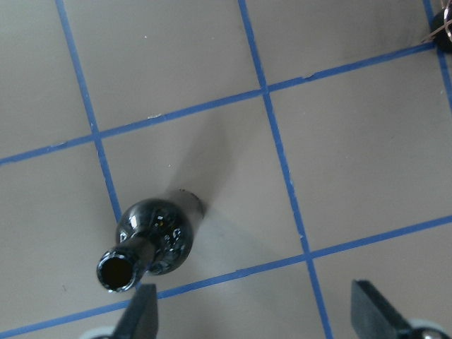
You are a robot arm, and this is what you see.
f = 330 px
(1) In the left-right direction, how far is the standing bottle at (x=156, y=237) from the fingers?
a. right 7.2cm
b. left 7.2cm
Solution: b
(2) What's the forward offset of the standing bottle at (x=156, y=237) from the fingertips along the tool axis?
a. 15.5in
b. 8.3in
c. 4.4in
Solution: c
